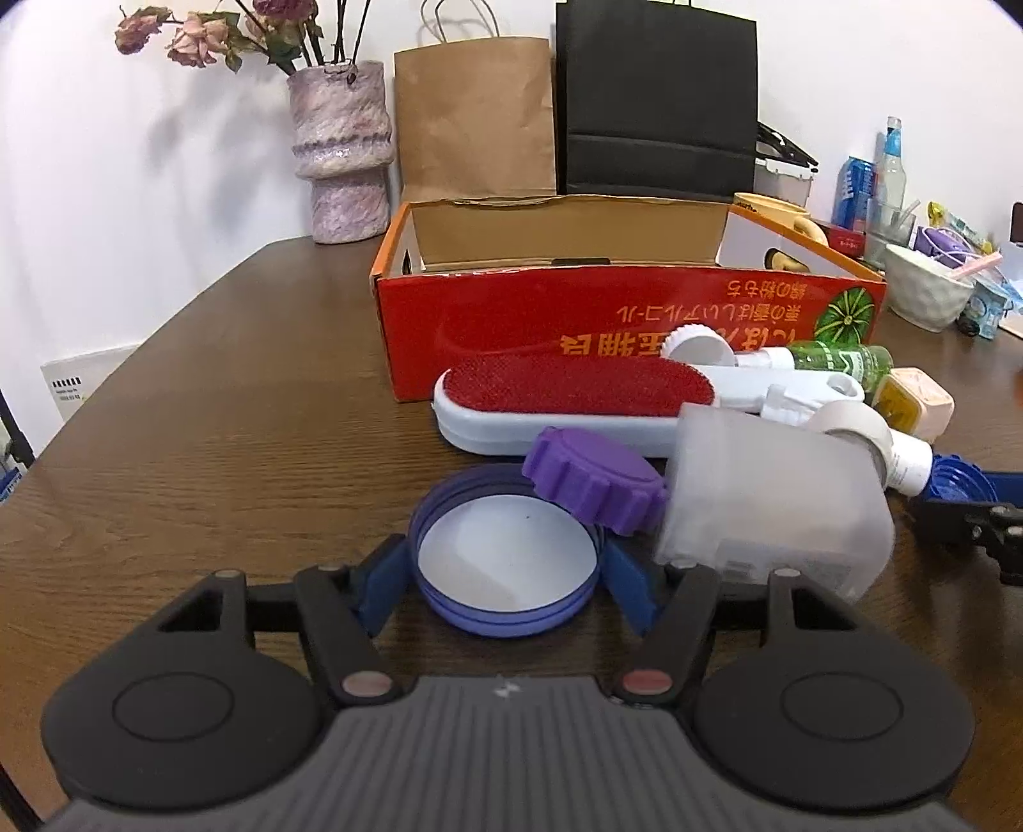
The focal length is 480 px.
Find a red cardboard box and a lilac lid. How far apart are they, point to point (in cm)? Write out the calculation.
Red cardboard box: pixel (573, 276), depth ~ 22.5 cm
Lilac lid: pixel (577, 469), depth ~ 15.4 cm
Difference in the image plane ~ 8.8 cm
Depth difference = 22.5 - 15.4 = 7.1 cm
Straight-line distance = sqrt(difference in the image plane**2 + depth difference**2) = sqrt(8.8**2 + 7.1**2) = 11.3 cm
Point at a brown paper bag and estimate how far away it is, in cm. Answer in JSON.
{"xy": [474, 105], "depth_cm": 50.6}
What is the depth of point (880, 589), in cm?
14.4
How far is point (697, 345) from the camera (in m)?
0.23
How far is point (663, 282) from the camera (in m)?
0.23
